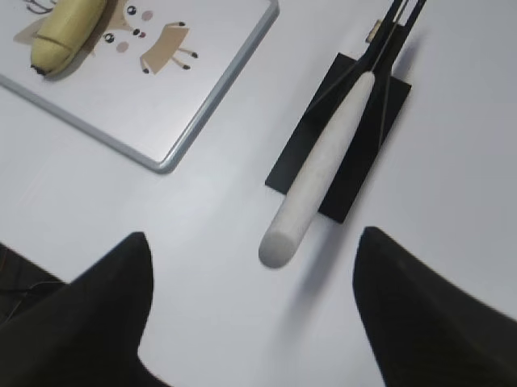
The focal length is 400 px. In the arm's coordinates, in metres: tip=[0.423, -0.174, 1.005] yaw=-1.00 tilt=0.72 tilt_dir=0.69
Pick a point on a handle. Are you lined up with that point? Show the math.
Handle: at (283, 238)
Where the gripper would land if it went straight down: (279, 281)
Offset right in the image: about 0.008 m
Offset up in the image: about 0.018 m
Image right, in the arm's axes = (cos(yaw), sin(yaw)) = (cos(-1.00), sin(-1.00)) = (0.540, -0.841)
Image up, in the arm's axes = (-sin(yaw), cos(yaw)) = (0.841, 0.540)
Move = offset right * image right + offset up * image up = 0.008 * (0.540, -0.841) + 0.018 * (0.841, 0.540) = (0.019, 0.003) m
Target = tip + move = (0.423, -0.174) + (0.019, 0.003) = (0.442, -0.171) m
Distance to move = sqrt(0.019^2 + 0.003^2) = 0.019 m
Lined up (within 0.02 m)? 0.019 < 0.02, so yes
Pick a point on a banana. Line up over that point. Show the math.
Banana: at (63, 32)
Where the gripper would land if it went straight down: (279, 281)
Offset right in the image: about -0.189 m
Offset up in the image: about 0.221 m
Image right, in the arm's axes = (cos(yaw), sin(yaw)) = (cos(-1.00), sin(-1.00)) = (0.540, -0.841)
Image up, in the arm's axes = (-sin(yaw), cos(yaw)) = (0.841, 0.540)
Move = offset right * image right + offset up * image up = -0.189 * (0.540, -0.841) + 0.221 * (0.841, 0.540) = (0.084, 0.278) m
Target = tip + move = (0.423, -0.174) + (0.084, 0.278) = (0.507, 0.104) m
Distance to move = sqrt(0.084^2 + 0.278^2) = 0.290 m
Lined up before the move (within 0.02 m)? 0.290 >= 0.02, so no
